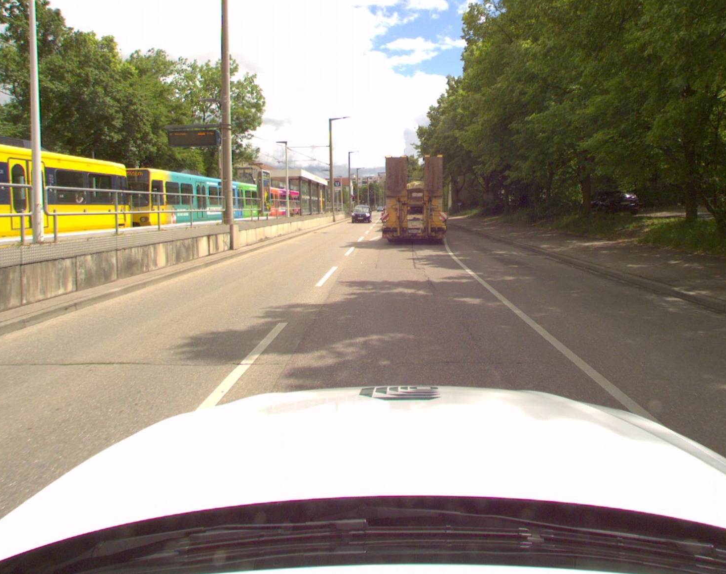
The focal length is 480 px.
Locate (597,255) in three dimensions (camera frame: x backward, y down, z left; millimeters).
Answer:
(-12521, -836, -6305)

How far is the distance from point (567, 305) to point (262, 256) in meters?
9.95

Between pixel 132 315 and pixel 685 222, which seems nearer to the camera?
pixel 132 315

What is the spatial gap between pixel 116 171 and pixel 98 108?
763 centimetres

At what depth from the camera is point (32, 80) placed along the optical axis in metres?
7.38

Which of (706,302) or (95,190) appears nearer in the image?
(706,302)

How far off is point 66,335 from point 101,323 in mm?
543

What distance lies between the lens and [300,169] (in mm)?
28114

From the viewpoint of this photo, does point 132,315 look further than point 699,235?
No

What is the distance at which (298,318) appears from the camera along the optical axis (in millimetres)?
6807

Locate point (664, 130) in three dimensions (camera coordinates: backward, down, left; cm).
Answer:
(-830, -284, -564)

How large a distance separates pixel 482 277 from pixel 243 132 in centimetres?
4653

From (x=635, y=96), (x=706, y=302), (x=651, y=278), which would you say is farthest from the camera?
(x=635, y=96)

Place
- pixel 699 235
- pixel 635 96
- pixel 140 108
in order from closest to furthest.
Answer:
pixel 635 96
pixel 699 235
pixel 140 108

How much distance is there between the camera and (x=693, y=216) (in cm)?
1401

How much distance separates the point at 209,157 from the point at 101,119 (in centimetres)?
2003

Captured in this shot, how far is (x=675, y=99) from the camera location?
8279 mm

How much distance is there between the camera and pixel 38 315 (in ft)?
22.6

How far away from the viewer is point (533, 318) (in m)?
6.49

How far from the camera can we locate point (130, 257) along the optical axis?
10.2 m

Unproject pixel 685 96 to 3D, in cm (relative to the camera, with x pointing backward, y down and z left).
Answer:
(-814, -345, -600)

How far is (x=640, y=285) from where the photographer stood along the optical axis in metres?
8.82

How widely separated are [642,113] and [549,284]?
4795 millimetres
